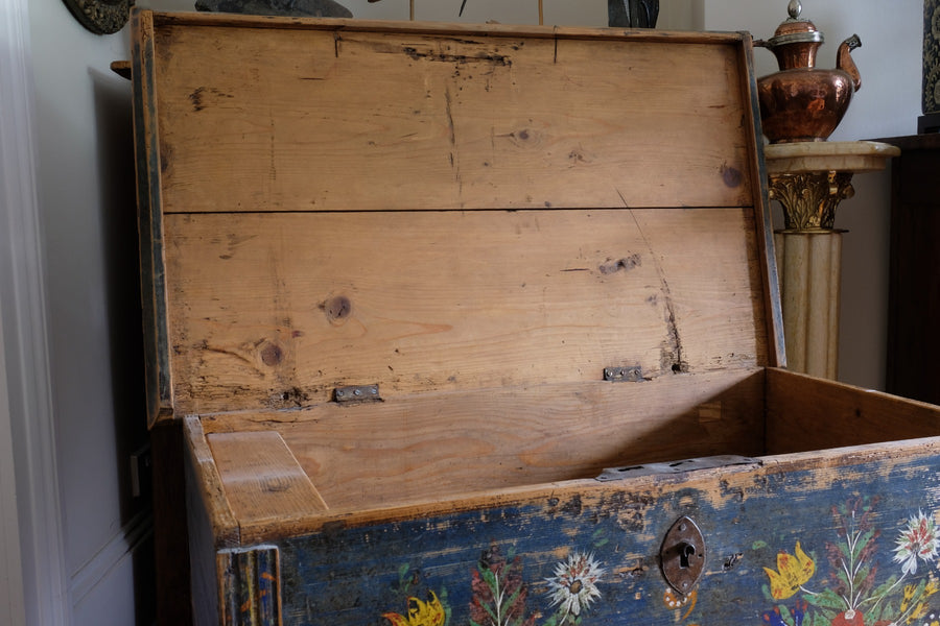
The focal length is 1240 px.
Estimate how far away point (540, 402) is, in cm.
223.1
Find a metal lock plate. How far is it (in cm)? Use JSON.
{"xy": [683, 555], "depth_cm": 167.8}
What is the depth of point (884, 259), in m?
2.947
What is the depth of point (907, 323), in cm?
284.4
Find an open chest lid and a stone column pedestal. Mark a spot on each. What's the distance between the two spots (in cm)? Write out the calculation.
Open chest lid: pixel (445, 209), depth ≈ 221.4 cm
Stone column pedestal: pixel (815, 241), depth ≈ 262.3 cm
Difference in the image plane ≈ 77.5 cm
Depth difference = 262.3 - 221.4 = 40.9 cm
Distance = sqrt(difference in the image plane^2 + depth difference^2) = sqrt(77.5^2 + 40.9^2) = 87.6 cm
